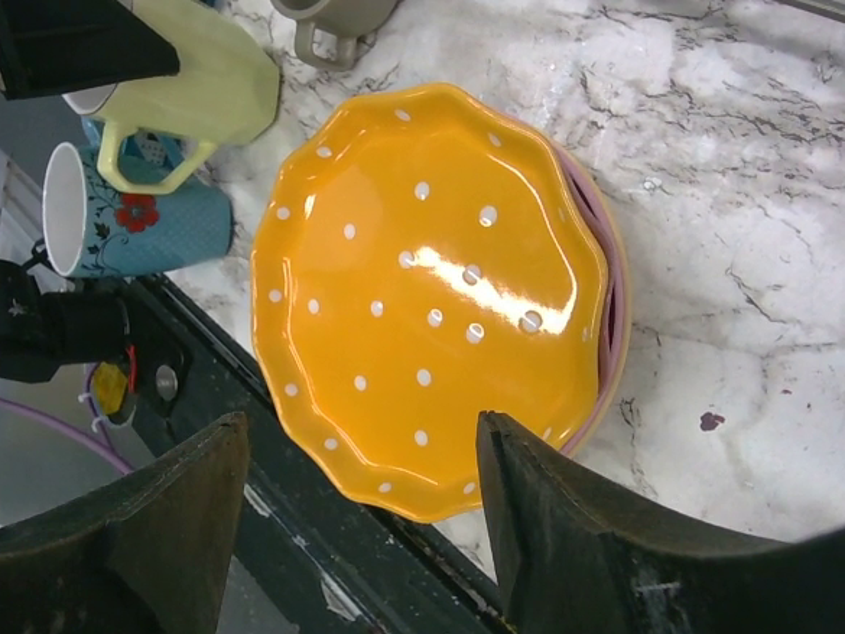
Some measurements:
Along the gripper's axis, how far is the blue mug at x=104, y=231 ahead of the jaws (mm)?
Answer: Around 184 millimeters
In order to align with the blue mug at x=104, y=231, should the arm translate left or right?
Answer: Left
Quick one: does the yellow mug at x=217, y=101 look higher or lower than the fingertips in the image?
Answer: Higher
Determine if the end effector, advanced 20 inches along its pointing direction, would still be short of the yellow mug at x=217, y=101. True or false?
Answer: False
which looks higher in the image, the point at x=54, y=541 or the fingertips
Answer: The fingertips
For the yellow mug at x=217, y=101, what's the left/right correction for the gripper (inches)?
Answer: Left by 3.6 inches
